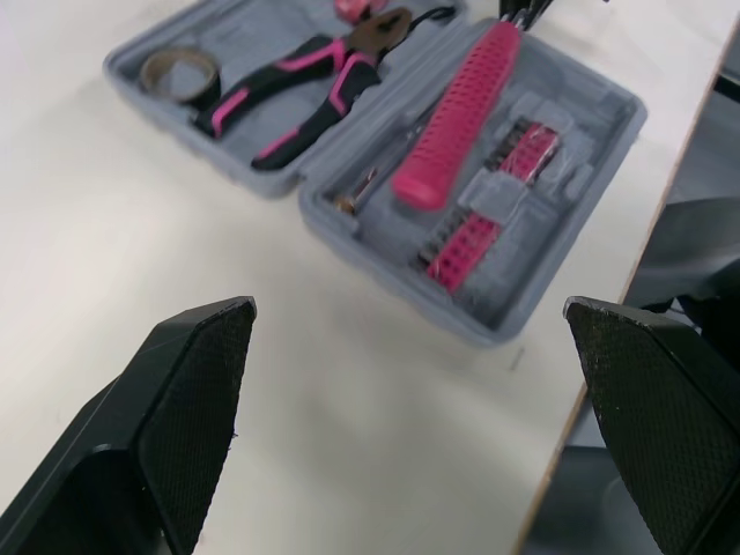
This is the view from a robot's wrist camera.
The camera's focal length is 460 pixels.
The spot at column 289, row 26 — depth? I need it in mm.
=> ~270 mm
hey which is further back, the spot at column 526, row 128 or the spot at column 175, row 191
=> The spot at column 526, row 128
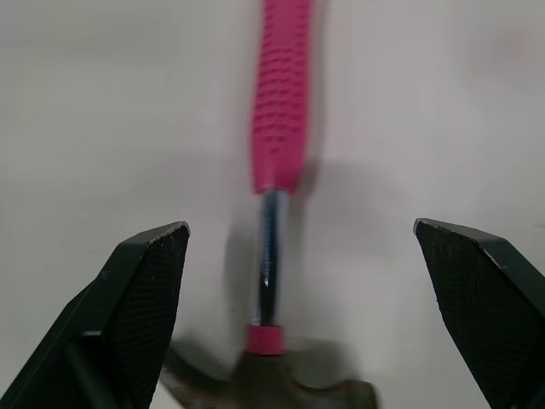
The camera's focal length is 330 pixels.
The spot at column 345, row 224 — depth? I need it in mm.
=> ~118 mm
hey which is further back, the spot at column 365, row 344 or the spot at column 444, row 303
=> The spot at column 365, row 344
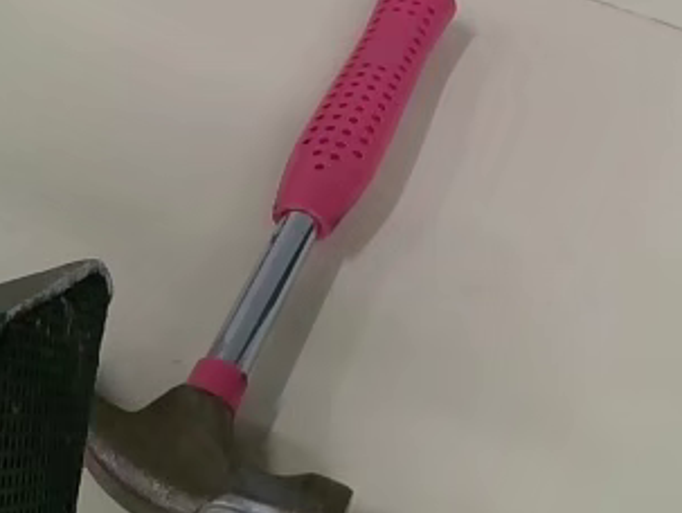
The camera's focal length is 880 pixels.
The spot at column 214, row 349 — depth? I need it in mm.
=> ~181 mm
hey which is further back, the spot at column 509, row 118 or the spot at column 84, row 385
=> The spot at column 509, row 118
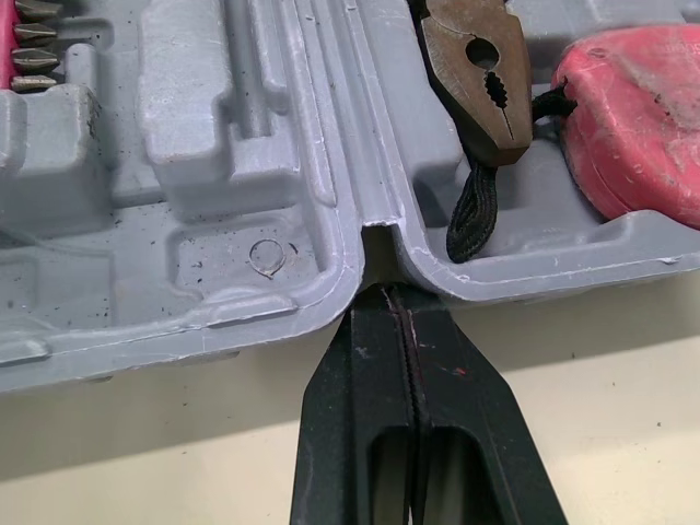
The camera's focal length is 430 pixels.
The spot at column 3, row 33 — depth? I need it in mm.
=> ~95 mm
